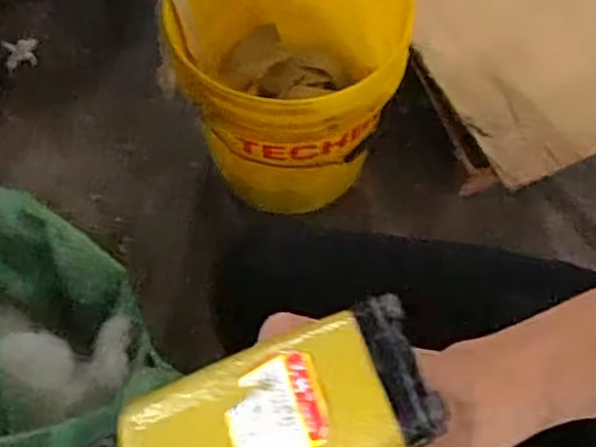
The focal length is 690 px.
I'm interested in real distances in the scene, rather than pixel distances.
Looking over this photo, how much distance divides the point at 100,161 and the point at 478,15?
754 mm

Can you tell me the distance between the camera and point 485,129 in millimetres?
1059

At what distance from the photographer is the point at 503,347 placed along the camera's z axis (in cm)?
32.7

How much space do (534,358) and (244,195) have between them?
2.763ft

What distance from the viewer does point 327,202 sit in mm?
1154

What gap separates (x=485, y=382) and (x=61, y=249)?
35.1 centimetres

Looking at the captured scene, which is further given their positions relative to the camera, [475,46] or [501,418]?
[475,46]

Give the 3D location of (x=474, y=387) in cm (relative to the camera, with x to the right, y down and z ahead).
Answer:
(7.3, 6.6, 30.3)

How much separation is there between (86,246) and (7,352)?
0.336 feet

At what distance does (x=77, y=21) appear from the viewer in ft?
4.38

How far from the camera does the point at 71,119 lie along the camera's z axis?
120.5 centimetres

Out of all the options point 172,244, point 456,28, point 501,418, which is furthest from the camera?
point 456,28

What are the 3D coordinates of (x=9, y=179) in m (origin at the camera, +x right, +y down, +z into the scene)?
(-0.485, -0.076, 1.156)

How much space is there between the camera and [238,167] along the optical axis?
1073 millimetres

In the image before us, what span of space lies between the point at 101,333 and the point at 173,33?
52.9cm

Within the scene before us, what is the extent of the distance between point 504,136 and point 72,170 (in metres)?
0.71

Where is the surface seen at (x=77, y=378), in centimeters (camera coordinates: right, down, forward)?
(-15.8, 10.8, 51.2)

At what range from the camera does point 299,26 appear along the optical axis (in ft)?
3.58

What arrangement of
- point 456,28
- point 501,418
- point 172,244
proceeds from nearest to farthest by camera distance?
point 501,418 → point 172,244 → point 456,28

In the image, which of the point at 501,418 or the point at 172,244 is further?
the point at 172,244

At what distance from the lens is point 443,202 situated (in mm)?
1161

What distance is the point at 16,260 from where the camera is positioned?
51.1cm
